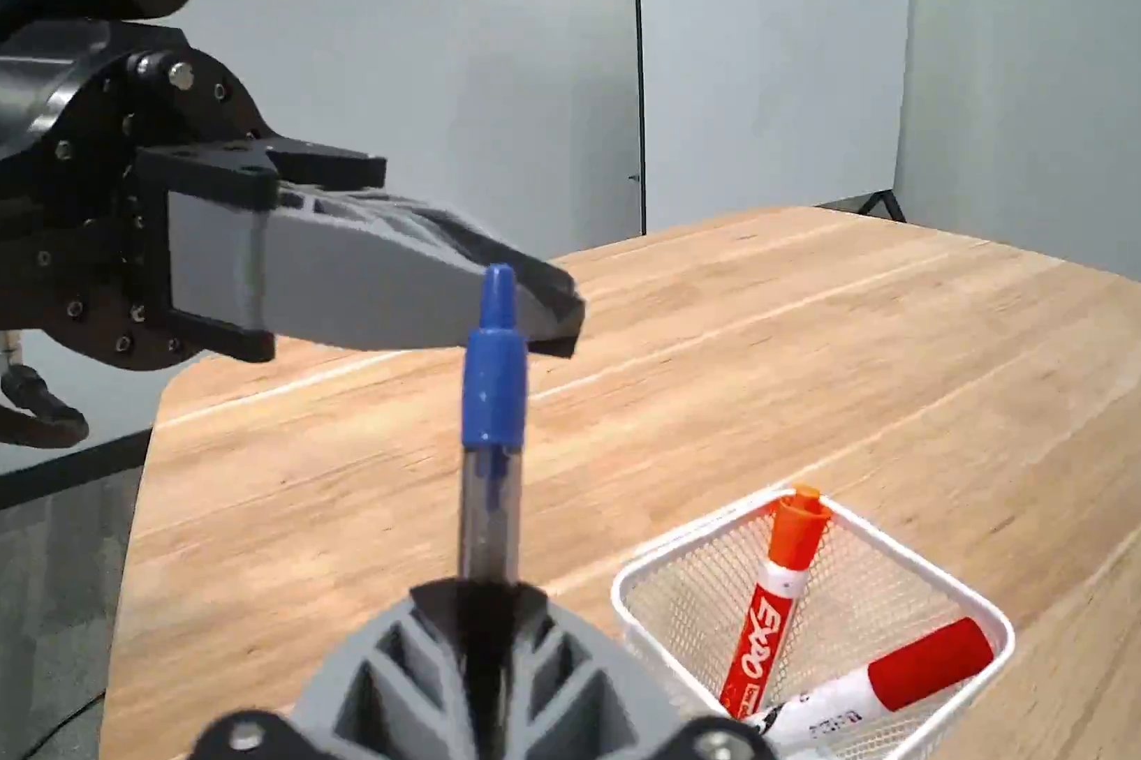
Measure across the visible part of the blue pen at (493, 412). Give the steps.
Physical size ≈ 5.3 cm
Opposite edges: (486, 581), (500, 264)
Size in pixels = sqrt((500 - 486)^2 + (581 - 264)^2) = 317 px
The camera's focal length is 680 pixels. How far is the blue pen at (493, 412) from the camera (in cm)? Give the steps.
Distance = focal length * physical size / size in pixels = 680 * 5.3 / 317 = 11.4 cm
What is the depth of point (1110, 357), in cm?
51.2
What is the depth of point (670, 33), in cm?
189.2
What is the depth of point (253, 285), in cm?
13.2
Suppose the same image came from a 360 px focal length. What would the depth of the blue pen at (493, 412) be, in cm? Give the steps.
Distance = focal length * physical size / size in pixels = 360 * 5.3 / 317 = 6.0 cm
